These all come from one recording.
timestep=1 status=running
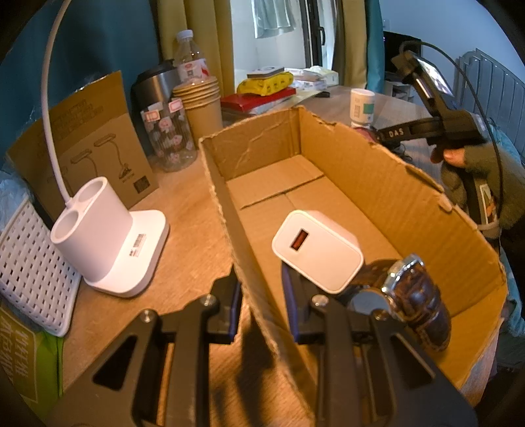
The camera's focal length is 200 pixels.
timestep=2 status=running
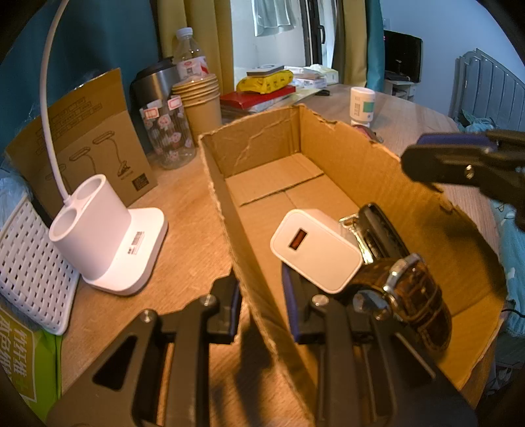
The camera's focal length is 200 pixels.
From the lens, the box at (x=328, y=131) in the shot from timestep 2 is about 0.183 m away.
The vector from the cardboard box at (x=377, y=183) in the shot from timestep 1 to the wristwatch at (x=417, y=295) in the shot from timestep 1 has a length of 0.110 m.
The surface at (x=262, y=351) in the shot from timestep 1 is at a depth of 0.110 m.
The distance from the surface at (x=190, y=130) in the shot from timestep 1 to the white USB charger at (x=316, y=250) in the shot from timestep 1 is 0.289 m.
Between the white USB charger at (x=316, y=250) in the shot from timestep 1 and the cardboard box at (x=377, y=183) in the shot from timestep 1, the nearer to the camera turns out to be the white USB charger.
